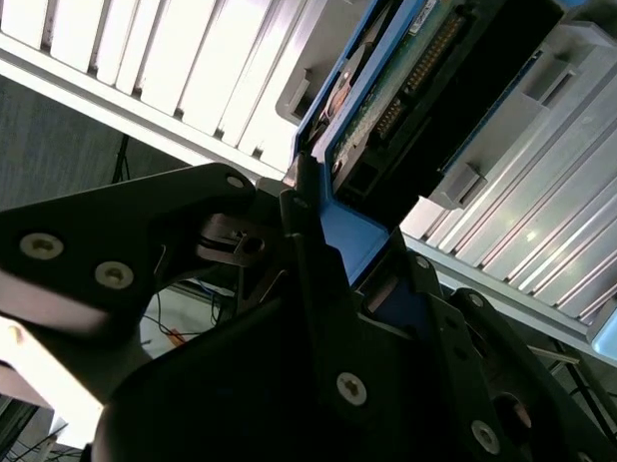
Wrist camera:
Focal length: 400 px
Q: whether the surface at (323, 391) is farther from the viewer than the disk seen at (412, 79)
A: no
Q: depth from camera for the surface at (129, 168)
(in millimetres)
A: roughly 1234 millimetres
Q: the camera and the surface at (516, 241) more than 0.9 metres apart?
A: no
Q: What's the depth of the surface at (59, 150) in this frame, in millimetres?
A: roughly 1230 millimetres
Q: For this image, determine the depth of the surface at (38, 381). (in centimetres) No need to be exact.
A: roughly 7 centimetres
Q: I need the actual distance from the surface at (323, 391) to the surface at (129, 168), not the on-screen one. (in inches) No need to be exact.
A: roughly 52 inches
